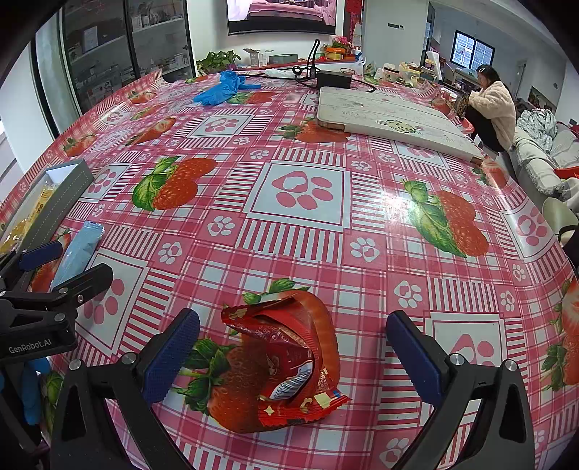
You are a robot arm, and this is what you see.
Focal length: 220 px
What's the distance to the spot at (245, 166) from the camera position? [cm]

18.9 centimeters.

Does the camera see the spot at (219, 362) at a greater distance than the spot at (256, 66)? (Y/N)

N.

What is the distance between the camera and the spot at (367, 378)? [cm]

9.3 centimeters.

Tell me if the spot at (425, 225) is nearer to the camera than 22 centimeters. (Y/N)

Y.

Could you estimate how far the spot at (398, 410) is from the camera? [cm]

8.1 centimeters.

How far is the spot at (219, 362) to the spot at (256, 66)? [cm]

246.4 centimeters.

